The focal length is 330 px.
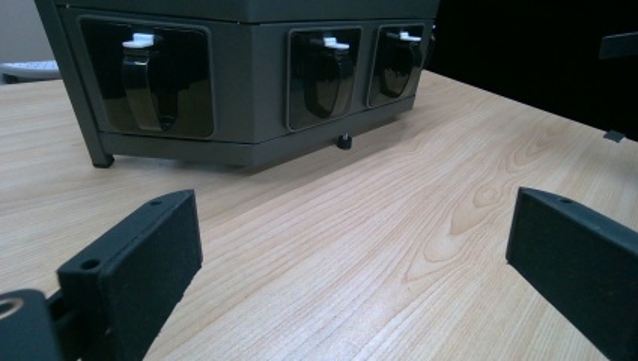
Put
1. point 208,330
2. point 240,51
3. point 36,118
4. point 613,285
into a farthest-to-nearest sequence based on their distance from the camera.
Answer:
point 36,118
point 240,51
point 208,330
point 613,285

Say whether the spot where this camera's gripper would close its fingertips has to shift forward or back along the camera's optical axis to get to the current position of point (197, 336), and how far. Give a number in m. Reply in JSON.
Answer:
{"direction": "forward", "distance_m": 0.074}

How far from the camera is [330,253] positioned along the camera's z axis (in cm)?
25.2

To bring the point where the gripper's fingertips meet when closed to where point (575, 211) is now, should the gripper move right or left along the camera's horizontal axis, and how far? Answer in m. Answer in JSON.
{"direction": "right", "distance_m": 0.051}

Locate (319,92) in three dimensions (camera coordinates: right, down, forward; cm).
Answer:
(0.2, -8.3, 31.0)

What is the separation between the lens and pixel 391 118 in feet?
1.622

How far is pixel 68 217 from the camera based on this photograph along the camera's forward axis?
25.5cm

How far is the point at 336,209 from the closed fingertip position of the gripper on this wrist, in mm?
187

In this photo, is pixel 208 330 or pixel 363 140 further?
pixel 363 140

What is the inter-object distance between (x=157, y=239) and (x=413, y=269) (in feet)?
0.698

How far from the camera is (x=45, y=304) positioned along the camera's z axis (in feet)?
0.173

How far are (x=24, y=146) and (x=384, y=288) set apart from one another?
0.375m

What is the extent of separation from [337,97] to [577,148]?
1.349 ft

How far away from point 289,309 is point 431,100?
0.497 m

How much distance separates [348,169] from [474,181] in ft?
0.478

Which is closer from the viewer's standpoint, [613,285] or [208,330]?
[613,285]

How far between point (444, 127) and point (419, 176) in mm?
170

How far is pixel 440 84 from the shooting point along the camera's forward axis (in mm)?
689

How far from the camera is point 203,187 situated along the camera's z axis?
11.98 inches

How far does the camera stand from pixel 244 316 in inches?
7.88

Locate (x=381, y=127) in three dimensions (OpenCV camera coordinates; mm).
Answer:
(91, -76, 465)

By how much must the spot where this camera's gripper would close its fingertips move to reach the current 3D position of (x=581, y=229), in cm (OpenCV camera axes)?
(4.9, 0.4, -4.0)

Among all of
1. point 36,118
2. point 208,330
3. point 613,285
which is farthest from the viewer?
point 36,118

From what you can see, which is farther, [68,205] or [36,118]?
[36,118]

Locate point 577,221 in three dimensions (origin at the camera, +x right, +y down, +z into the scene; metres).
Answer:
(0.060, 0.010, 0.074)

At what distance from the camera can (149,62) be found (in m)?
0.237

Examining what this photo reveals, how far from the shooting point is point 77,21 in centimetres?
23.8
